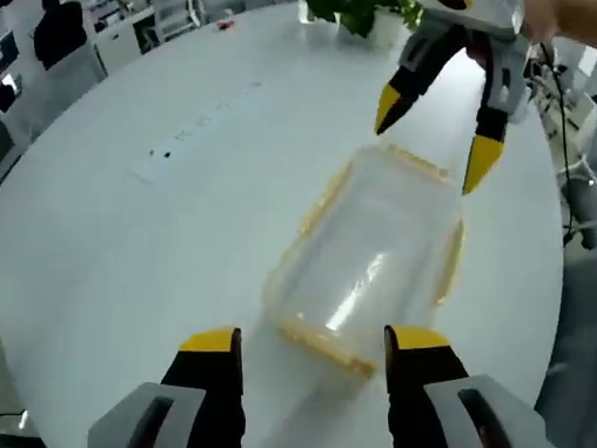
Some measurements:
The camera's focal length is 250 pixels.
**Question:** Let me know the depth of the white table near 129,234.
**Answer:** 9.8 inches.

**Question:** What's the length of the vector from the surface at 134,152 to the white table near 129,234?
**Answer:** 6.0 inches.

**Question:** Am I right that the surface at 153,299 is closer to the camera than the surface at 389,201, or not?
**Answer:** Yes.

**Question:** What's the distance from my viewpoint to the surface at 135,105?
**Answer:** 15.6 inches.

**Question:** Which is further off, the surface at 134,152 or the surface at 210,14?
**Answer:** The surface at 210,14.

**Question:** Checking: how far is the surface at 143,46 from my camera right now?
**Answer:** 68.4 inches.

